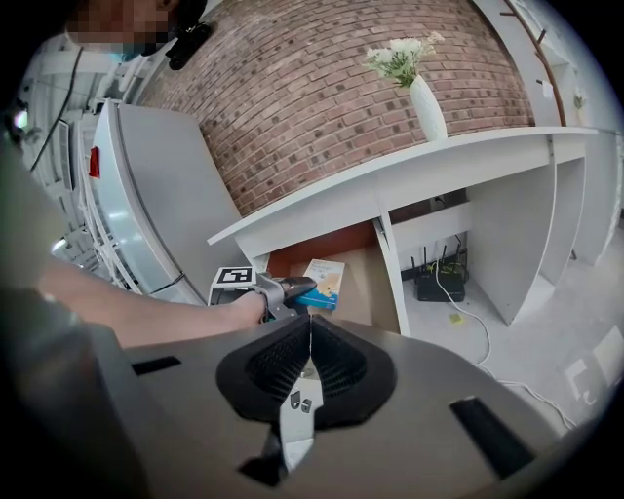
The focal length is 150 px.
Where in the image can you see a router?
(429, 288)

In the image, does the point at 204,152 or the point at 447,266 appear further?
the point at 447,266

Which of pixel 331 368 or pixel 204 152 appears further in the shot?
pixel 204 152

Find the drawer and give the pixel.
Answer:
(382, 286)

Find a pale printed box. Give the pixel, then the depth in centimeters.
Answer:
(327, 276), 34.0 centimeters

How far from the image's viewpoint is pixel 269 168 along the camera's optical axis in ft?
2.42

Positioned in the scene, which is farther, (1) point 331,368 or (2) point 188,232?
(2) point 188,232

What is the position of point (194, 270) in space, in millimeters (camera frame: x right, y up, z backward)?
(-465, -96, -486)

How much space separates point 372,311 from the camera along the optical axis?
11.16 inches

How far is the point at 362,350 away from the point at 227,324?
155 millimetres

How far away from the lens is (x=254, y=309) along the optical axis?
17.9cm

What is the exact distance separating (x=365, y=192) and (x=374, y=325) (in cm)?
25.2

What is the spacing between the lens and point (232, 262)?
0.69m

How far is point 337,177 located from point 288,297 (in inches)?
7.85

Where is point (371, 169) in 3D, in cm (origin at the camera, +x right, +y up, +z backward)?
(6.8, 8.9, -15.3)

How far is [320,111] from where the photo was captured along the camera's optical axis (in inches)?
22.11

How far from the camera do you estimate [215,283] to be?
7.36 inches

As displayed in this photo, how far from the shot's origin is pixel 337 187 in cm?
22.2

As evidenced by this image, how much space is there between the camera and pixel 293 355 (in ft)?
0.28

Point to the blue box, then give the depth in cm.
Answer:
(319, 301), 27.9 cm

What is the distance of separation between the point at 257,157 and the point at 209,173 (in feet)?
0.93
